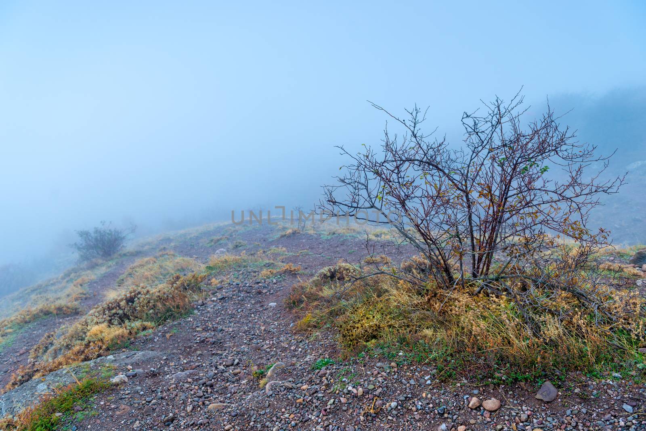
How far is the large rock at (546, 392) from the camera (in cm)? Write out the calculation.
Edges: (549, 381), (537, 399)
Physical span ~ 19.1 cm
Span in the image = sqrt((549 - 537)**2 + (399 - 381)**2) = 22 px
Focal length ~ 290 px
Distance = focal length * physical span / span in the image = 290 * 19.1 / 22 = 251.8 cm
